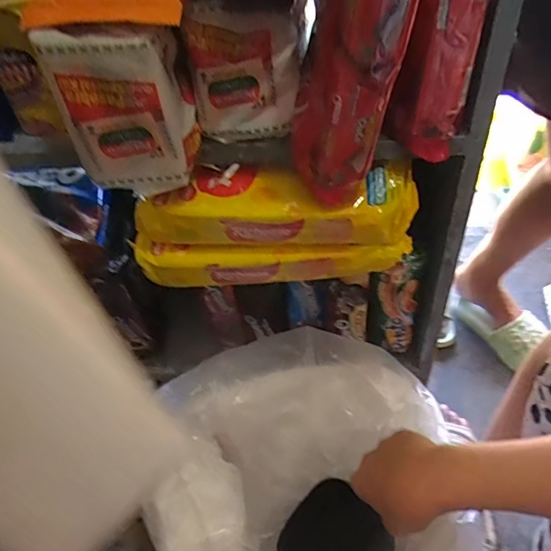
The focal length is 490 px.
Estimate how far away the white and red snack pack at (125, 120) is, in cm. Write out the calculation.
Endpoints: (144, 26), (144, 196)
Real size ≈ 11.8 cm
Size in pixels = 196 − 26 = 170 px
Depth = focal length × real size / size in pixels = 490 × 11.8 / 170 = 34.0 cm
